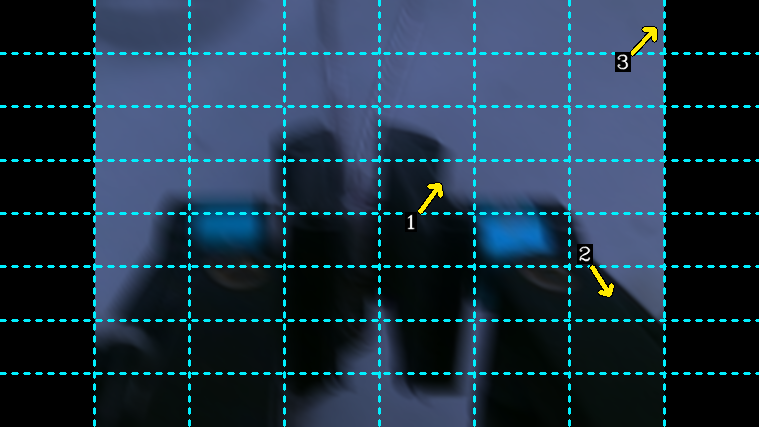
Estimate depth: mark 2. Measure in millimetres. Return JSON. {"result_mm": 74}
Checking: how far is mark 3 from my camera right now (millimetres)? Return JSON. {"result_mm": 180}
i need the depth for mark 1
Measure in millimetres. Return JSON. {"result_mm": 93}
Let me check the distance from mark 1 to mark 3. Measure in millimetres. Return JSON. {"result_mm": 120}
